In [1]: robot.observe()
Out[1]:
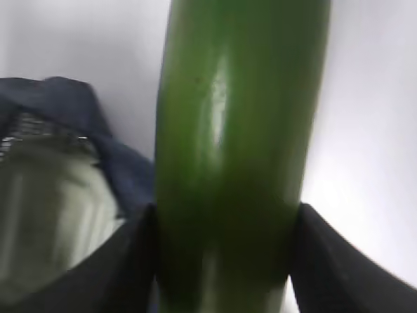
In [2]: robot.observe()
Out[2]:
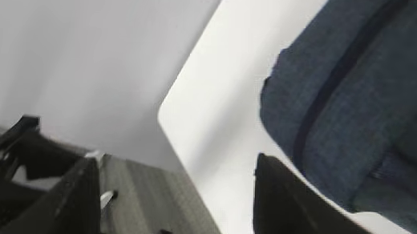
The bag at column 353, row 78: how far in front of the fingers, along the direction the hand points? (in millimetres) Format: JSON {"estimate_mm": 127}
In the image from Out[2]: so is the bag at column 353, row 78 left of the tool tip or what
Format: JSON {"estimate": false}
